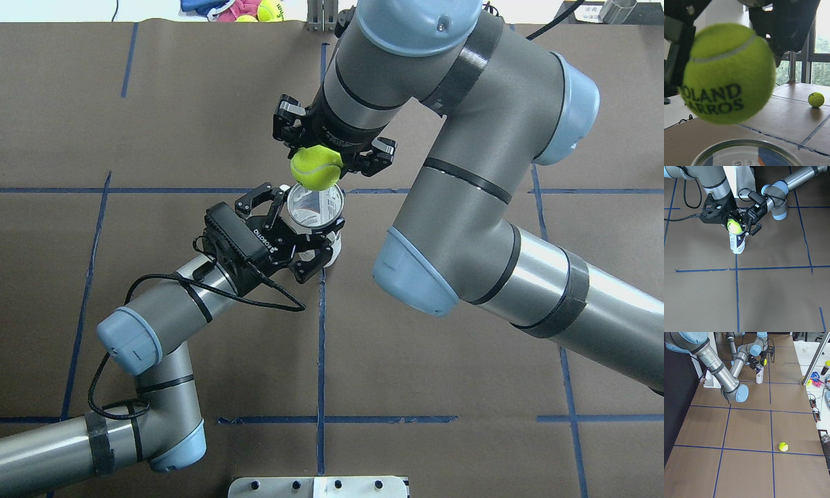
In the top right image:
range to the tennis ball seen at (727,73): 0.134 m
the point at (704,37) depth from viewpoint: 0.143 m
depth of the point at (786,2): 0.175 m
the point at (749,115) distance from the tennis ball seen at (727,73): 0.041 m
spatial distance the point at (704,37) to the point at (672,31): 0.023 m
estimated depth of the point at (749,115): 0.154 m
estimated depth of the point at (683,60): 0.144 m
